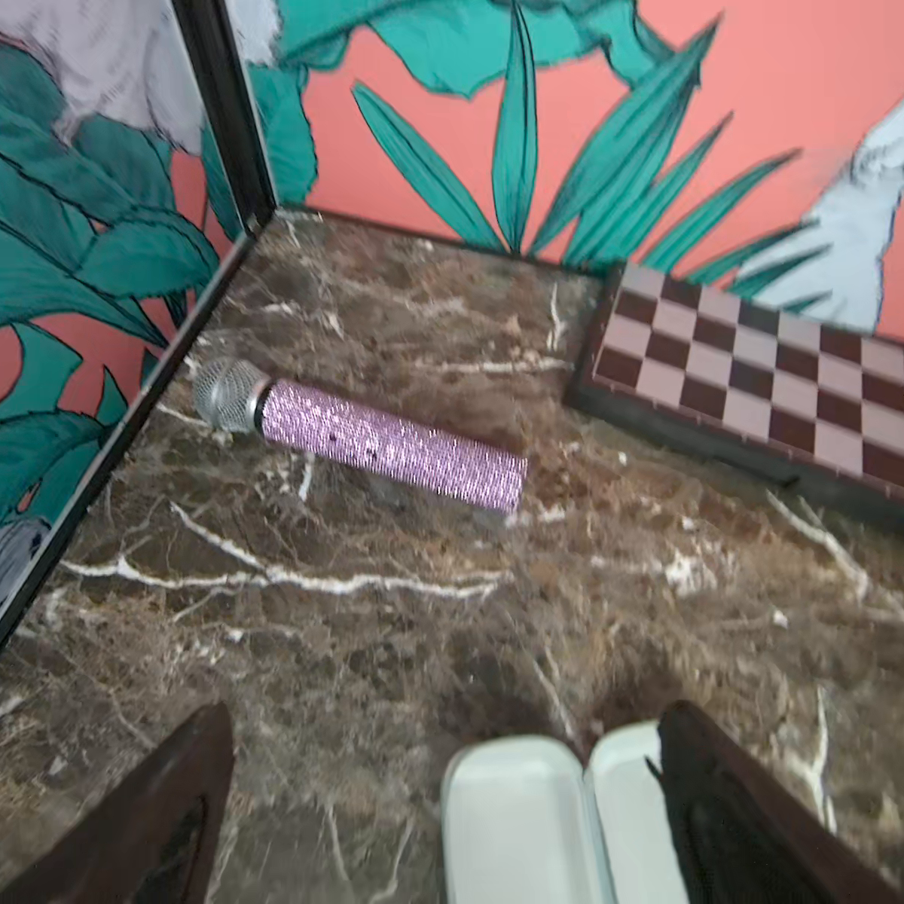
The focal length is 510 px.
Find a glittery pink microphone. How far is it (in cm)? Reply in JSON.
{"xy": [376, 443], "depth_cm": 34.0}
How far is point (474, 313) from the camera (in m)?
0.448
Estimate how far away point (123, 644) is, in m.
0.306
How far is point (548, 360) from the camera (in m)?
0.426
